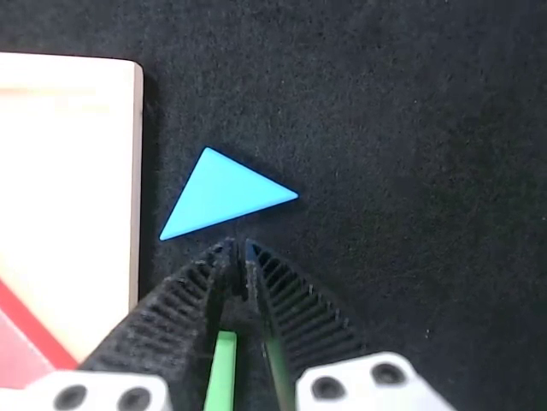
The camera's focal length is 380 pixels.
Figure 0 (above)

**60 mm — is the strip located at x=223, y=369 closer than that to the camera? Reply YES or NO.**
NO

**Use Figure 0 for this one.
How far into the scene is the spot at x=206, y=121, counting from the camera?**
approximately 132 mm

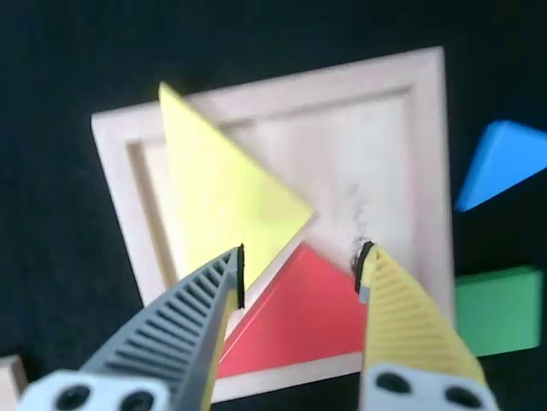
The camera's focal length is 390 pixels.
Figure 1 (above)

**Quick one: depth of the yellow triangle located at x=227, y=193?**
approximately 155 mm

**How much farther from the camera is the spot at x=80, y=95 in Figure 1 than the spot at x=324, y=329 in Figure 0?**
53 mm

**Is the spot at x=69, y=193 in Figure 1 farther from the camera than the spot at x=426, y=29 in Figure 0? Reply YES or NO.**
YES

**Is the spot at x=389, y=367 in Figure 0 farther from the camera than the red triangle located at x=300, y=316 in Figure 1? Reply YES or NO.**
NO

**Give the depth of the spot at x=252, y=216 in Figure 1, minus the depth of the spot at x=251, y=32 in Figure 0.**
27 mm

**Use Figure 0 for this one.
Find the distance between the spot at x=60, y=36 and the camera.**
approximately 130 mm

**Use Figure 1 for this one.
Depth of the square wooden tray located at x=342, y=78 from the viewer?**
approximately 145 mm

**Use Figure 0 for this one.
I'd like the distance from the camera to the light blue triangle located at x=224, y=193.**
approximately 125 mm

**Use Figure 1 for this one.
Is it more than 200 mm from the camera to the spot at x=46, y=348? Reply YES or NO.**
NO

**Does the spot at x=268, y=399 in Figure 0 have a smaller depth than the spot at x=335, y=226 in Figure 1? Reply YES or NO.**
YES

